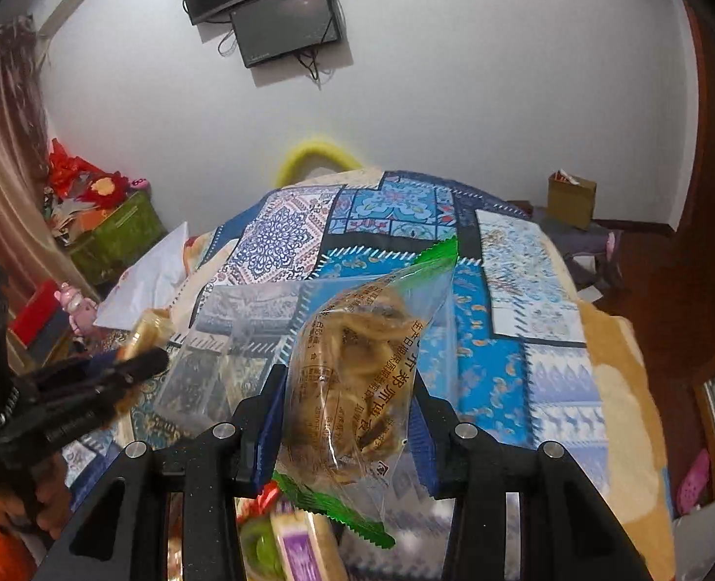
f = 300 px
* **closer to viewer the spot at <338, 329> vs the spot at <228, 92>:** The spot at <338, 329>
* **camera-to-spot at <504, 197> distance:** 126.6 cm
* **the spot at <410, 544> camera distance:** 16.0 cm
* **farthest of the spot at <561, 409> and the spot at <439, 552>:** The spot at <561, 409>
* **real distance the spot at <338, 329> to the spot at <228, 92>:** 138.7 cm
